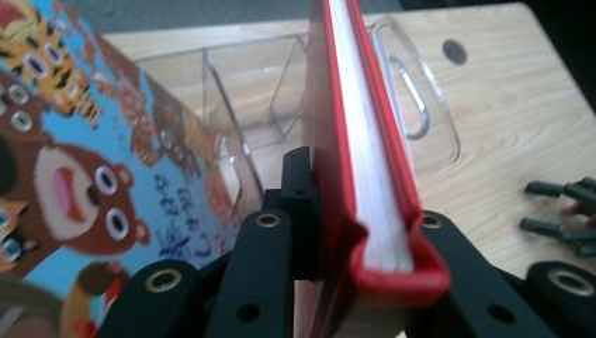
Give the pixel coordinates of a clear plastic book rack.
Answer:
(281, 92)

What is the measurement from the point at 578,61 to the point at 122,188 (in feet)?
4.795

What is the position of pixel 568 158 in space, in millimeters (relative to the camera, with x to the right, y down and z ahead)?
(446, -17, 499)

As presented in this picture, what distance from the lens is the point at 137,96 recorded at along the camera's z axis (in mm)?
181

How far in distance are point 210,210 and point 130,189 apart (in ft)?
0.320

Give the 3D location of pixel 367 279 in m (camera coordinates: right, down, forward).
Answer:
(0.012, 0.019, 0.053)

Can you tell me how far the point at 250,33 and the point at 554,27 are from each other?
130.9cm

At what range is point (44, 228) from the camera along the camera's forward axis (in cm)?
8.6

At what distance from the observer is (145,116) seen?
0.181m

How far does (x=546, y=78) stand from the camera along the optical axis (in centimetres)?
55.0

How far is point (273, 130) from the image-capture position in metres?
0.361

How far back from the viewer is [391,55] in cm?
27.4

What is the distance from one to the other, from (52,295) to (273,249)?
0.063m

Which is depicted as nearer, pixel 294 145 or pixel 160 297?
pixel 160 297

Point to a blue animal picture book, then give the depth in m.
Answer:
(86, 161), 0.114 m

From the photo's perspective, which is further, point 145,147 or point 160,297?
point 145,147

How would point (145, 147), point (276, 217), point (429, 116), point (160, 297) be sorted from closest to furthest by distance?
point (160, 297)
point (276, 217)
point (145, 147)
point (429, 116)

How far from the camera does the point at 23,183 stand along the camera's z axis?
0.278ft

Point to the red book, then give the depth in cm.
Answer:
(366, 175), 6.6 cm

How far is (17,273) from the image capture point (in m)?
0.074
